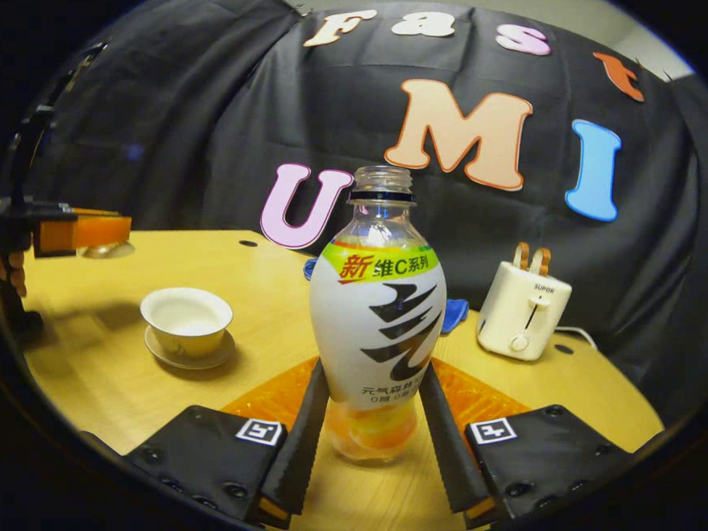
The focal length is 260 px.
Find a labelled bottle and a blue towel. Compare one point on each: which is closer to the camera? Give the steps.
Labelled bottle: at (378, 300), depth ≈ 7.8 cm
Blue towel: at (457, 310), depth ≈ 45.5 cm
Depths: 7.8 < 45.5
Closer: labelled bottle
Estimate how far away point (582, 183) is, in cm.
41.3
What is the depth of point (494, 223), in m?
0.51
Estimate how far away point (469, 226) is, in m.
0.53
